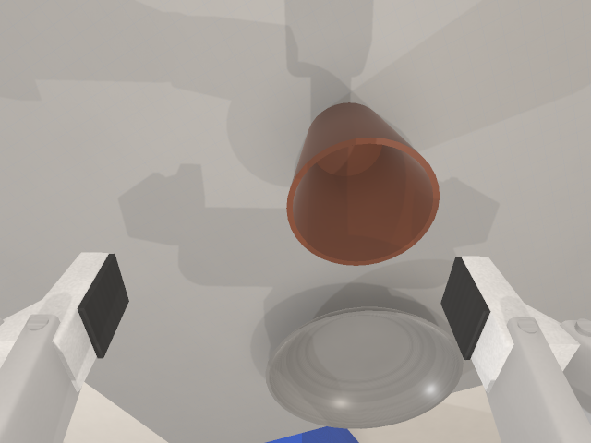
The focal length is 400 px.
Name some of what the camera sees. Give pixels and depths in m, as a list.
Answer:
- bowl (364, 368): 0.395 m
- cup (359, 189): 0.260 m

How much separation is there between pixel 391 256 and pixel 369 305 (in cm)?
14.6

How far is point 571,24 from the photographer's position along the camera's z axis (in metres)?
0.222

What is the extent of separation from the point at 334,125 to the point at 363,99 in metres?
0.051

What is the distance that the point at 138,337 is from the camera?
375mm

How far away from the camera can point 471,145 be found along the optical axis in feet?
0.866

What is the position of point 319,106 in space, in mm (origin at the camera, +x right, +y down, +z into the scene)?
(15, -71, 249)

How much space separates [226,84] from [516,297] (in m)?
0.195

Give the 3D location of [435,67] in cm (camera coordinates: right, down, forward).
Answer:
(8.2, -9.0, 23.6)

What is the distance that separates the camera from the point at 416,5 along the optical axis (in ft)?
0.713

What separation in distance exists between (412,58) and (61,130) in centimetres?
22.2

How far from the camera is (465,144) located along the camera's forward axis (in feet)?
0.864

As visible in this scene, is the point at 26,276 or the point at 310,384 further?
the point at 310,384

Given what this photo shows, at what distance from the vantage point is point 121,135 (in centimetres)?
26.0

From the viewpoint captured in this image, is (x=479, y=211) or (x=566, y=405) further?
(x=479, y=211)

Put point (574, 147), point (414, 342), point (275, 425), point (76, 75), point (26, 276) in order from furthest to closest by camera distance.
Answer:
point (275, 425), point (414, 342), point (26, 276), point (574, 147), point (76, 75)

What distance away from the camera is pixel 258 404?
0.439m

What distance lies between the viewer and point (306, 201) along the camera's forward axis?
22.8cm
